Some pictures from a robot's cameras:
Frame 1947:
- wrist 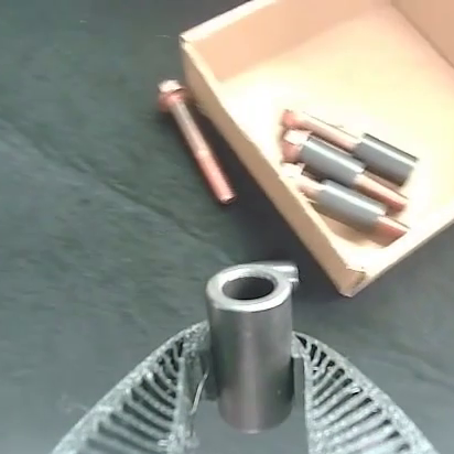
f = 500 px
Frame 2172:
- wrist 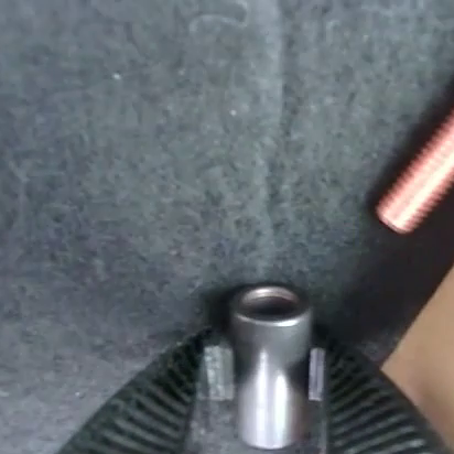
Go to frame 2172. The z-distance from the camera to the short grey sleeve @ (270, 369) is 12 cm.
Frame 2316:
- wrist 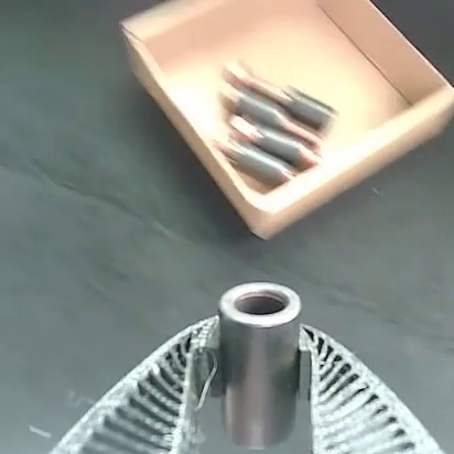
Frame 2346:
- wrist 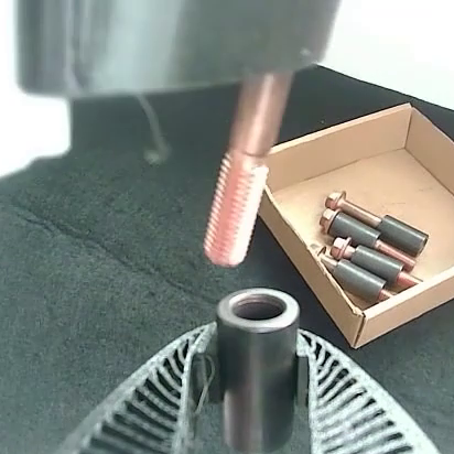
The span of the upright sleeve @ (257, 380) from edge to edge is 2 cm.
